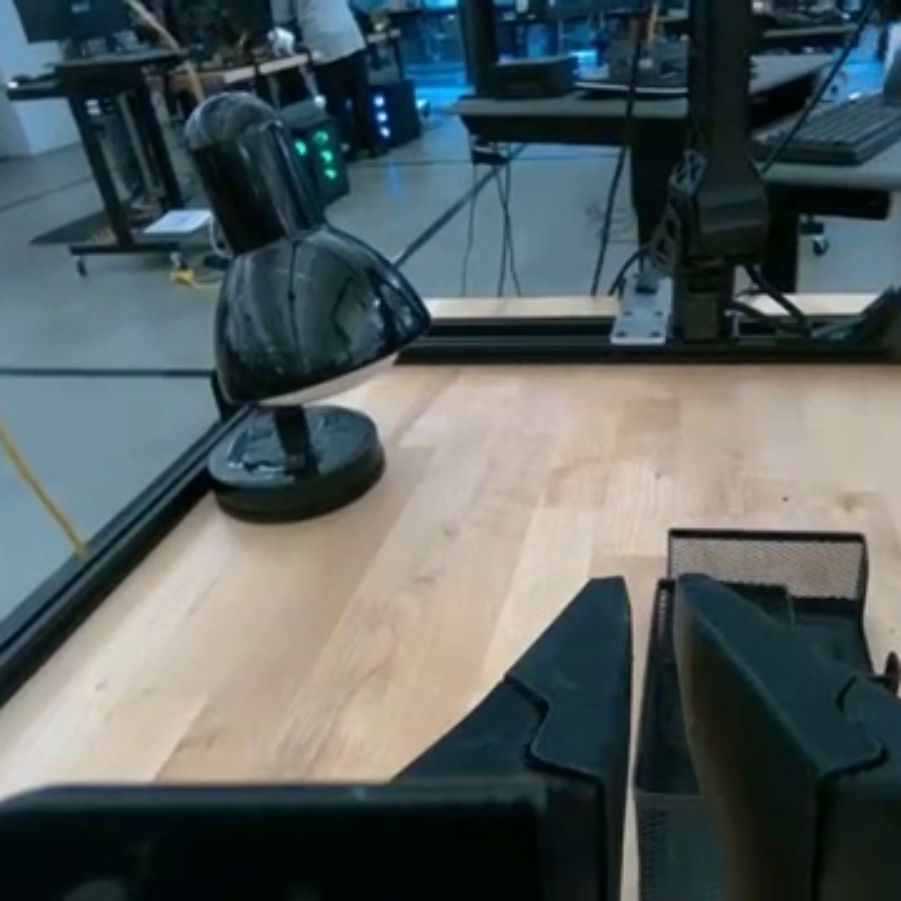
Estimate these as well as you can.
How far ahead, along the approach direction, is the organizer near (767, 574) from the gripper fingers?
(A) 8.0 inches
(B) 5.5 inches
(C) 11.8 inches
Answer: C
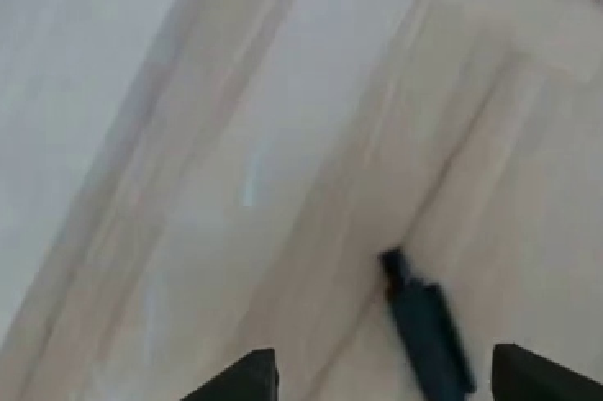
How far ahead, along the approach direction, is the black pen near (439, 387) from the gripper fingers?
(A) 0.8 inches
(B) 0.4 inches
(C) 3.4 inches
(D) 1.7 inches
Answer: A
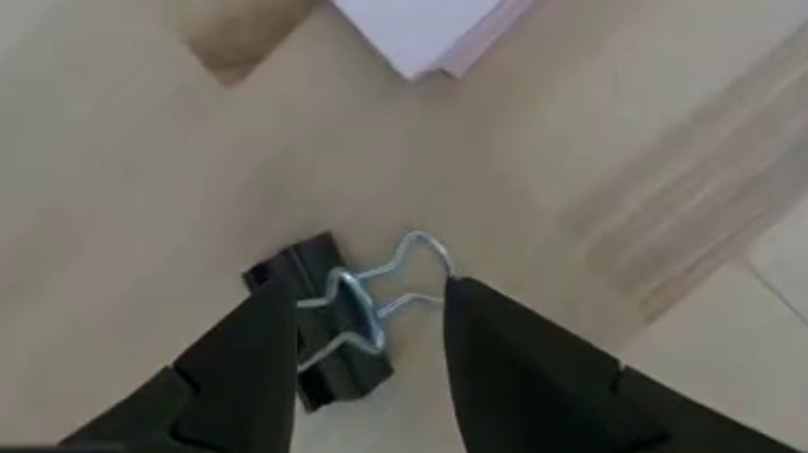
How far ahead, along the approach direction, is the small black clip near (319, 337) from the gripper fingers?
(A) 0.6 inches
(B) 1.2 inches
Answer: B
